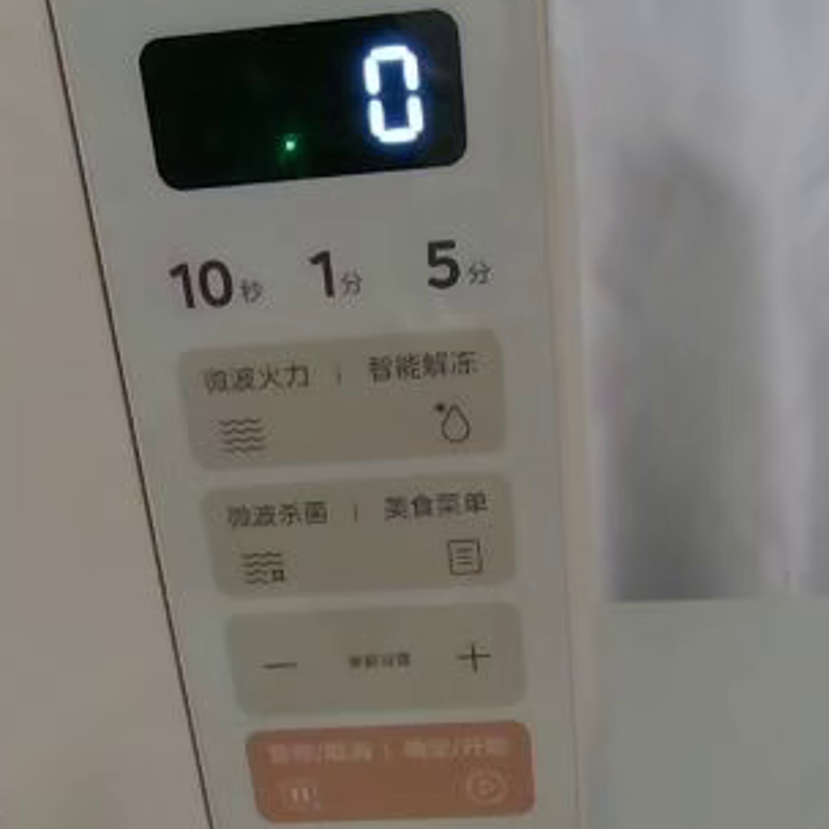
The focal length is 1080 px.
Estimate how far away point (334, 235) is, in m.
0.183
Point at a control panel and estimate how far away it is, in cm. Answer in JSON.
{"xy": [355, 418], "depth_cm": 19.5}
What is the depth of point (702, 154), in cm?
49.3
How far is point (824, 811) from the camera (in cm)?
34.0
